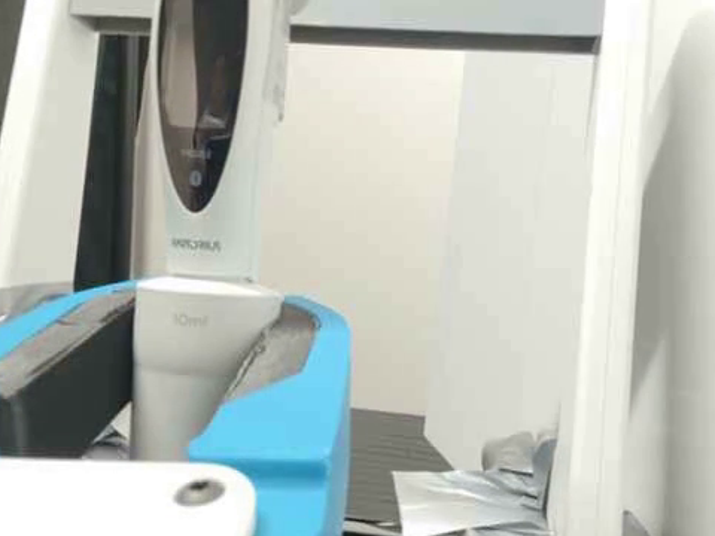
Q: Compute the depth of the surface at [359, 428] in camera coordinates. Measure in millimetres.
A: 713 mm or so.
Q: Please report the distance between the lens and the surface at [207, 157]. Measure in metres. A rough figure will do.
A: The depth is 0.12 m.
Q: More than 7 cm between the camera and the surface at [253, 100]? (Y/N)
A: Y
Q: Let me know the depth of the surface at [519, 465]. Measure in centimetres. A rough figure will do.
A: Looks like 36 cm.
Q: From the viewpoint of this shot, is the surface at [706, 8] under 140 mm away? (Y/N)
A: N
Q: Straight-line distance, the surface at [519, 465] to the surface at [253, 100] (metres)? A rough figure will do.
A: The distance is about 0.30 m.
